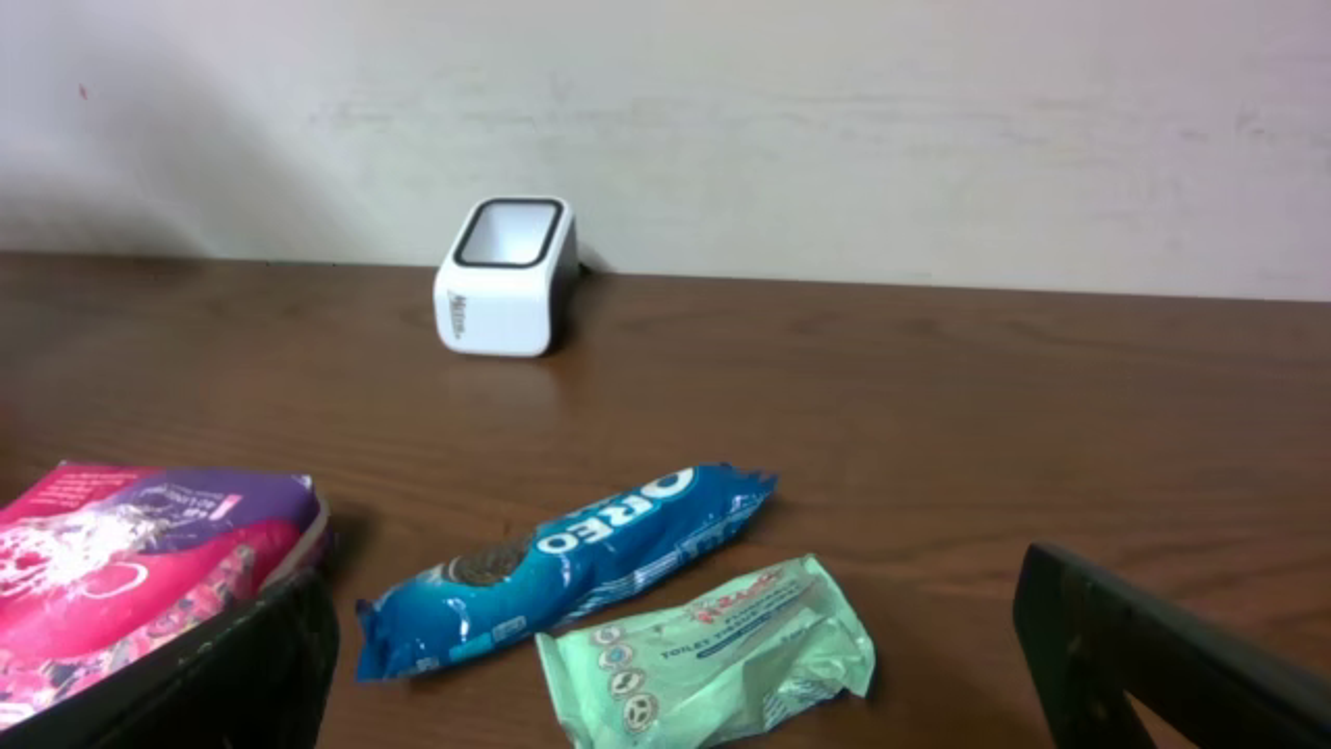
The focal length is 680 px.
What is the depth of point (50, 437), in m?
0.432
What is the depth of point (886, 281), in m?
0.590
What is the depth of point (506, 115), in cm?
57.7
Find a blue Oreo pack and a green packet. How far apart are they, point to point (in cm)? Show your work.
Blue Oreo pack: pixel (514, 589), depth ≈ 27.4 cm
Green packet: pixel (681, 677), depth ≈ 23.5 cm
Offset across the image ≈ 6.9 cm
Depth offset = 27.4 − 23.5 = 3.9 cm
Total distance = √(offset across the image² + depth offset²) = √(6.9² + 3.9²) = 7.9 cm
